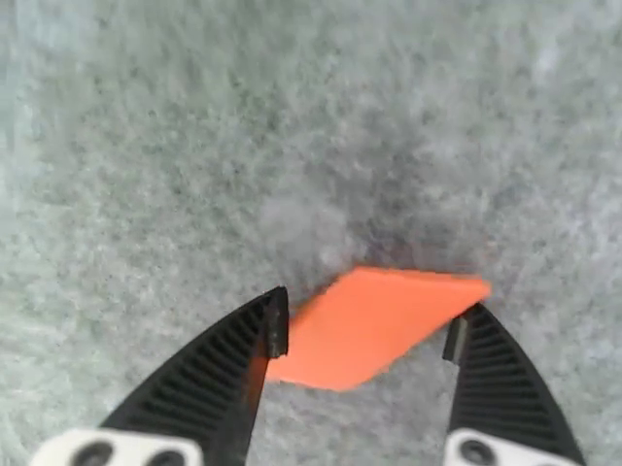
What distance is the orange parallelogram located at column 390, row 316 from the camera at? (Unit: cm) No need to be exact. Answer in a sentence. In this image, the depth of the orange parallelogram located at column 390, row 316 is roughly 12 centimetres.
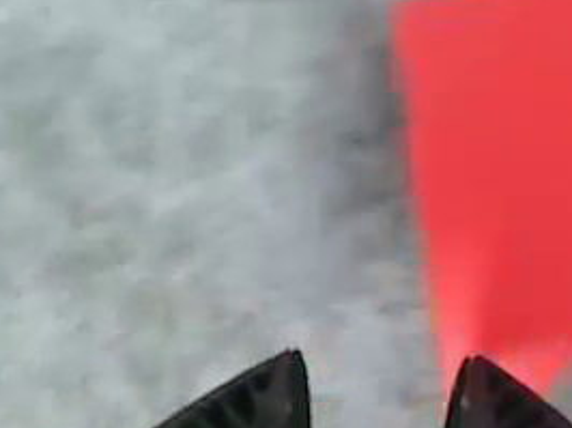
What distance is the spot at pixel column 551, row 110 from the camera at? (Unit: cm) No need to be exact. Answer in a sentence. In this image, the depth of the spot at pixel column 551, row 110 is roughly 13 centimetres.
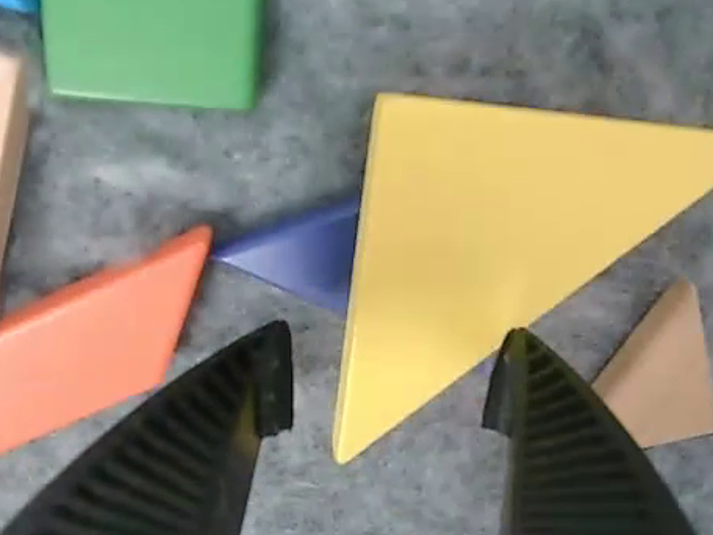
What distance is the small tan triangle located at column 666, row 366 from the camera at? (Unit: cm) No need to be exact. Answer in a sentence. In this image, the depth of the small tan triangle located at column 666, row 366 is roughly 14 centimetres.
